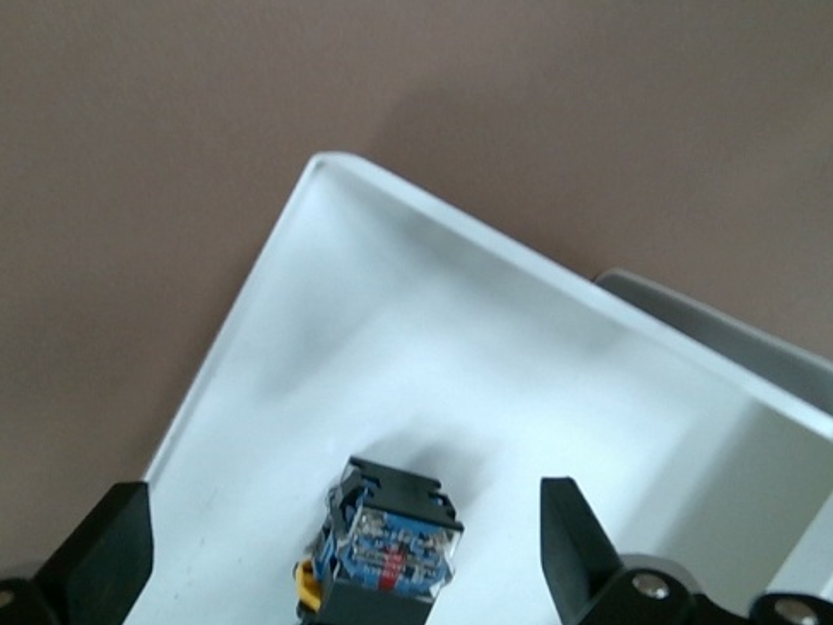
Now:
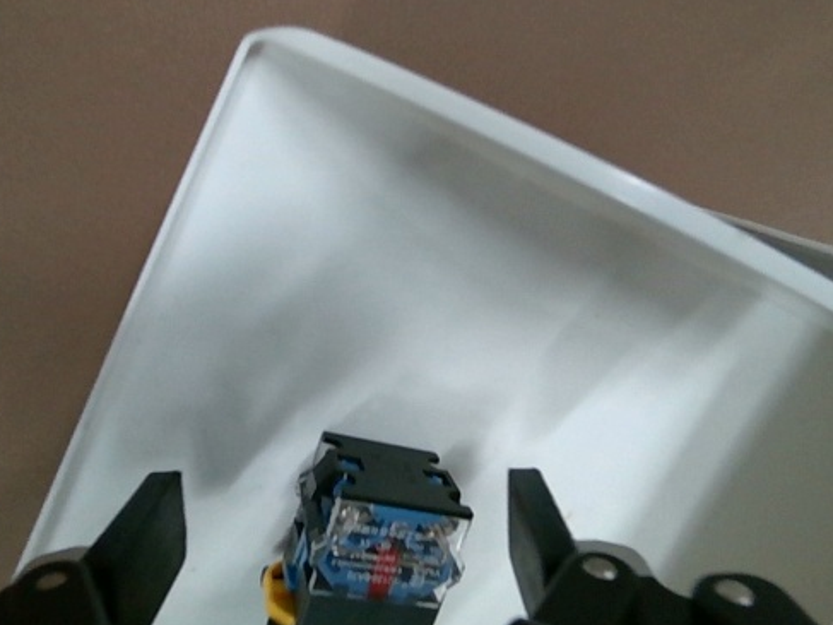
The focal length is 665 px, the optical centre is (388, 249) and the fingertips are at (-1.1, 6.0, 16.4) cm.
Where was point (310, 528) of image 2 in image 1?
[336, 530]
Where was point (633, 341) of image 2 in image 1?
[606, 400]
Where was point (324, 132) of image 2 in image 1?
[366, 226]
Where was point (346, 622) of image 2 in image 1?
[360, 607]
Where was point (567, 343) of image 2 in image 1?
[549, 400]
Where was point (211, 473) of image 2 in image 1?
[257, 485]
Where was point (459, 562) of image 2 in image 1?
[451, 566]
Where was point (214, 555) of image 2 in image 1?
[256, 551]
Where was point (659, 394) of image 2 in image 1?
[631, 442]
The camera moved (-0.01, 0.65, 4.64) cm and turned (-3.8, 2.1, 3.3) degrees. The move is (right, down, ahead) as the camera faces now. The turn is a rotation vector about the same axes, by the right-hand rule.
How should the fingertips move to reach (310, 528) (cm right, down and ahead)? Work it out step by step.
Match in image 1: (336, 530)
Lens distortion: small
With the camera's turn undone = (336, 530) rotated by (3.8, -2.1, -3.3) degrees = (328, 483)
Disparity in y = 483 − 528 = -45 px
Pixels from centre = 483 − 249 = 234 px
Depth = (focal length × move down − pixels from centre × move ahead) / disparity = (665 × 0.65 − 234 × 4.64) / (-45) = (432.25 − 1085.76) / (-45) = -653.51 / (-45) = 14.5 cm
Right of the camera = (x − centre x) × depth / focal length = (310 − 388) × 14.5 / 665 = -1.7 cm
Down from the camera = (y − centre y) × depth / focal length = (528 − 249) × 14.5 / 665 = 6.1 cm
Offset = (right, down, depth) − fingertips = (-1.7, 6.1, 14.5) − (-1.1, 6.0, 16.4) = (-0.6, 0.1, -1.9) cm
Would closing now pinch that exact spot? yes
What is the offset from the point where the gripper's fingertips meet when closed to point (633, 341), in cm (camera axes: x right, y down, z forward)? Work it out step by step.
Match in image 1: (606, 400)
Lens distortion: small
With the camera's turn undone = (606, 400) rotated by (3.8, -2.1, -3.3) degrees = (584, 341)
Disparity in x = 584 − 633 = -49 px
Pixels from centre = 584 − 388 = 196 px
Depth = (focal length × move right − pixels from centre × move ahead) / disparity = (665 × (-0.01) − 196 × 4.64) / (-49) = (-6.65 − 909.44) / (-49) = -916.09 / (-49) = 18.7 cm
Right of the camera = (x − centre x) × depth / focal length = (633 − 388) × 18.7 / 665 = 6.9 cm
Down from the camera = (y − centre y) × depth / focal length = (341 − 249) × 18.7 / 665 = 2.6 cm
Offset = (right, down, depth) − fingertips = (6.9, 2.6, 18.7) − (-1.1, 6.0, 16.4) = (8.0, -3.4, 2.3) cm
Would closing now pinch that exact spot? no
